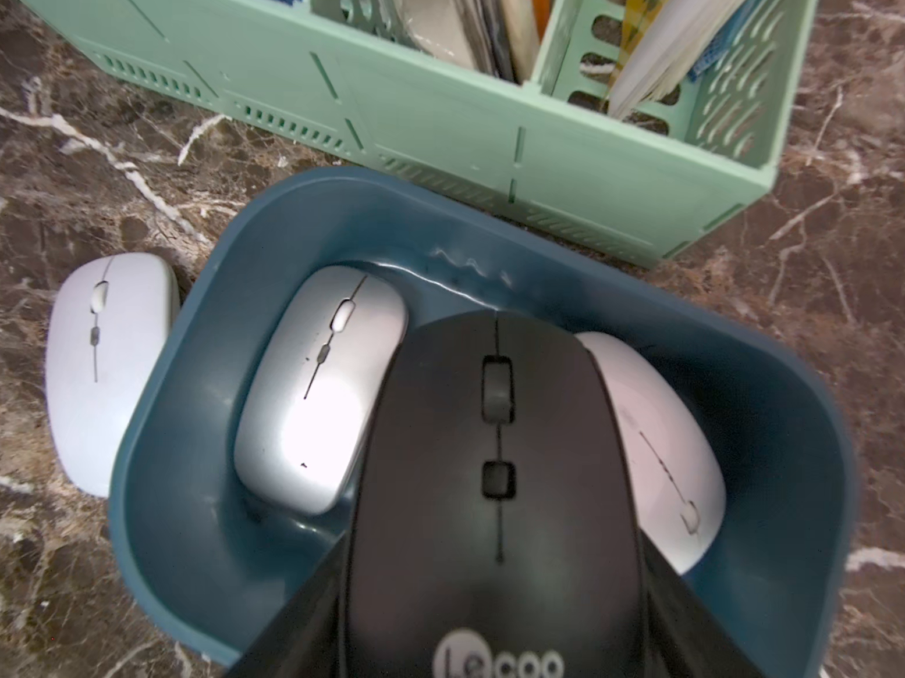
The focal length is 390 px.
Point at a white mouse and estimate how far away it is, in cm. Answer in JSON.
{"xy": [114, 310], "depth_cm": 18.3}
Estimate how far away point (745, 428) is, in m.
0.176
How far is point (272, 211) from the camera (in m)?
0.150
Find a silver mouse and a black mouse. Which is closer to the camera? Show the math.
Silver mouse: pixel (343, 325), depth ≈ 18.0 cm
Black mouse: pixel (494, 563), depth ≈ 6.9 cm
Depths: 6.9 < 18.0
Closer: black mouse
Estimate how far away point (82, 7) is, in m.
0.168
